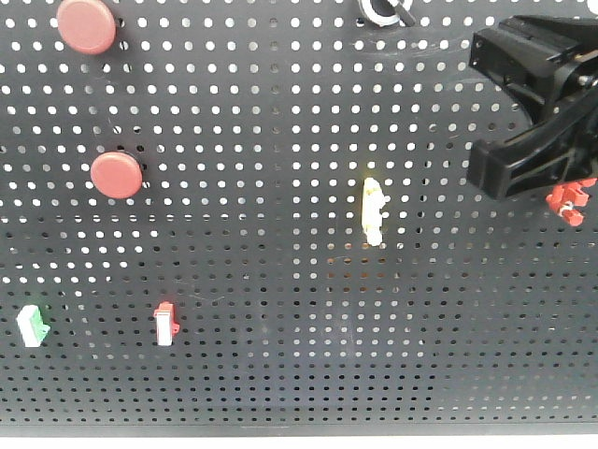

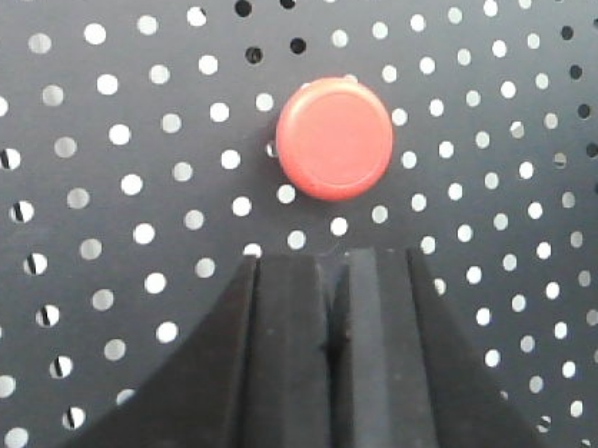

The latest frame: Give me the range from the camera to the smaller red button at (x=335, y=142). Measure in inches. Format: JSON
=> {"answer_in": 8.7}
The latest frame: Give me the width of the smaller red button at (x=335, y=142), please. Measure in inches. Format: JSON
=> {"answer_in": 1.5}
